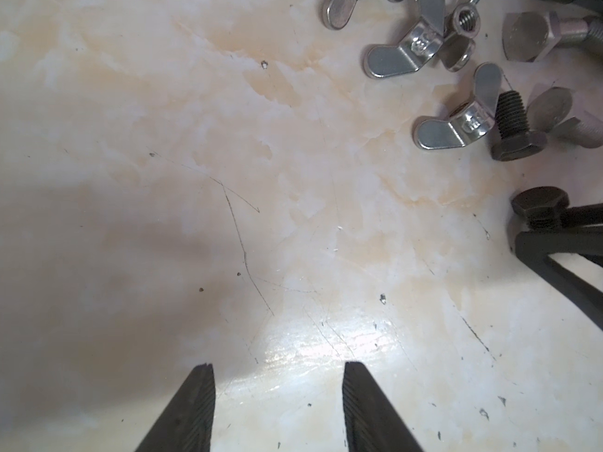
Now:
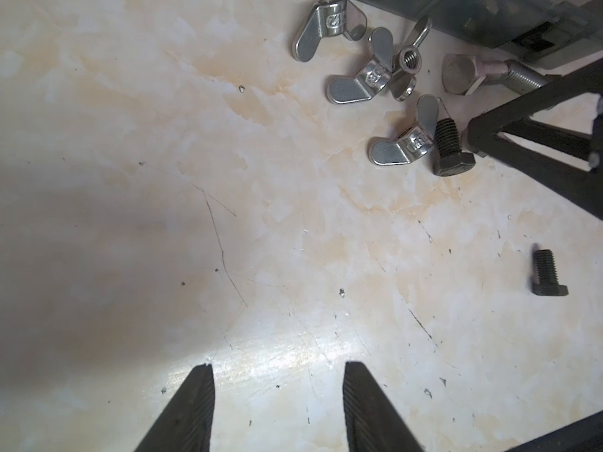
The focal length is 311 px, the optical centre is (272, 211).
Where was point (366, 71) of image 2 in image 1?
[412, 37]
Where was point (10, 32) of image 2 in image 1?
[4, 9]
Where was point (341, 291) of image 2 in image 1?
[381, 297]
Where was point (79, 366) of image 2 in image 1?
[89, 382]
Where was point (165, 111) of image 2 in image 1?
[178, 94]
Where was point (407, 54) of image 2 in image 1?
[463, 14]
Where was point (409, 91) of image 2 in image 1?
[464, 59]
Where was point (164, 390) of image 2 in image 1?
hidden
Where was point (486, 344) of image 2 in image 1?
[554, 357]
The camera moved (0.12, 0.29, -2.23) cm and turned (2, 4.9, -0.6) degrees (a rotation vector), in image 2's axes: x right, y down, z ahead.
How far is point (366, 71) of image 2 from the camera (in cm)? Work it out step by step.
Match in image 1: (412, 37)
Lens distortion: small, but non-square pixels can throw off triangulation
Estimated depth ≈ 18.4 cm
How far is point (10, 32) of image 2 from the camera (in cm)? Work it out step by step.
Match in image 1: (4, 9)
Lens distortion: small, but non-square pixels can throw off triangulation
Estimated depth ≈ 13.8 cm
